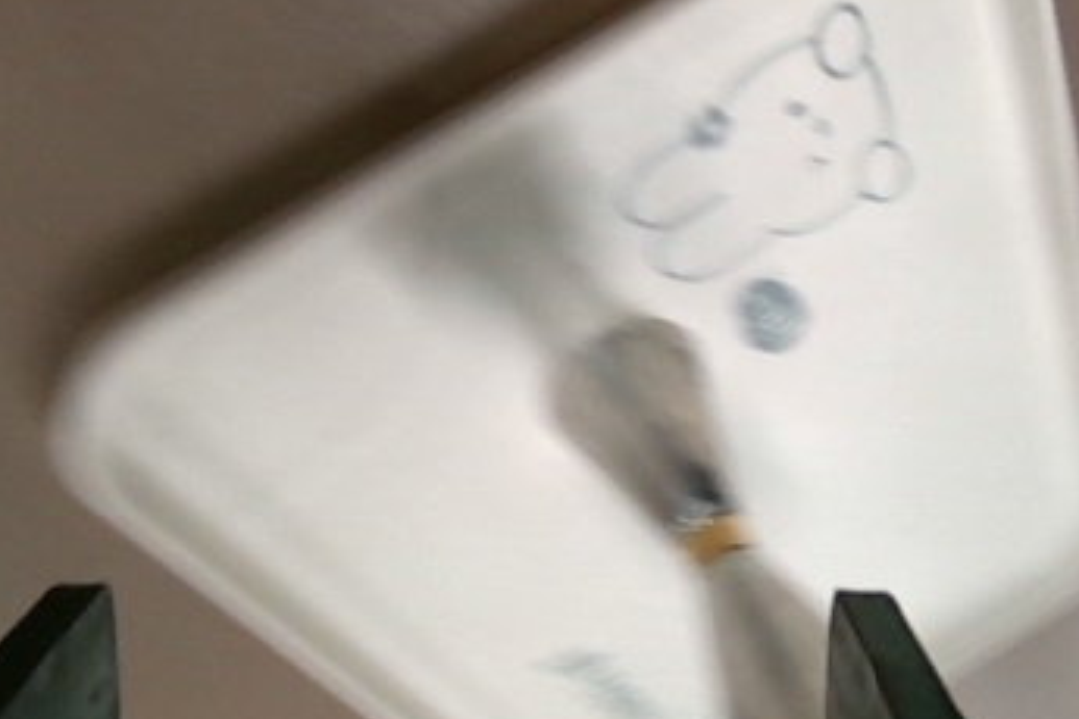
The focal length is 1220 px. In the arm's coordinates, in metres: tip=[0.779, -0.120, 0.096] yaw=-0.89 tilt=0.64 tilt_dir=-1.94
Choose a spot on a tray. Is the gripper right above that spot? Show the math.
Tray: pixel (476, 536)
Where the gripper would land: (320, 254)
Gap right in the picture ≈ 0.028 m
Gap up in the picture ≈ -0.101 m
Picture right, in the arm's axes = (cos(yaw), sin(yaw)) = (cos(-0.89), sin(-0.89)) = (0.629, -0.777)
Picture up, in the arm's axes = (-sin(yaw), cos(yaw)) = (0.777, 0.629)
Move = gap right × picture right + gap up × picture up = 0.028 × (0.629, -0.777) + (-0.101) × (0.777, 0.629) = (-0.061, -0.085) m
New position = tip + move = (0.779, -0.120) + (-0.061, -0.085) = (0.718, -0.205) m
Distance to move = √((-0.061)² + (-0.085)²) = 0.105 m
Lined up (within 0.02 m)? 0.105 ≥ 0.02, so no
